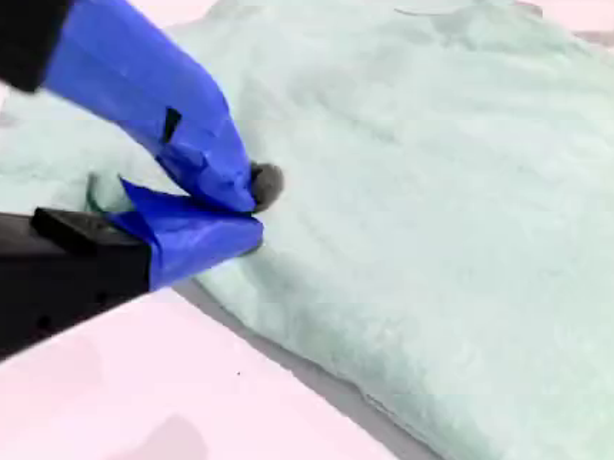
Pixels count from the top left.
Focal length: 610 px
Question: Based on this photo, what's the distance between the spot at column 33, row 423 and the spot at column 183, row 322 in cm?
Answer: 4 cm.

Question: Which is farther out, the spot at column 183, row 336 or the spot at column 219, row 435?
Answer: The spot at column 183, row 336.

Question: How far is it from the spot at column 550, row 255 over to the spot at column 183, row 336 in cm?
Answer: 11 cm.

Question: Need to know the nearer one: the spot at column 33, row 423 or the spot at column 550, row 255.
Answer: The spot at column 33, row 423.

Question: In this photo, does the spot at column 183, row 322 lie less than 30 cm from the point the shot was taken from? Reply YES or NO.
Answer: YES.

Question: Distance of the spot at column 220, row 335 from the lens in cm?
Answer: 16 cm.

Question: How far does the camera sit from the spot at column 237, row 282 in cm?
Answer: 17 cm.

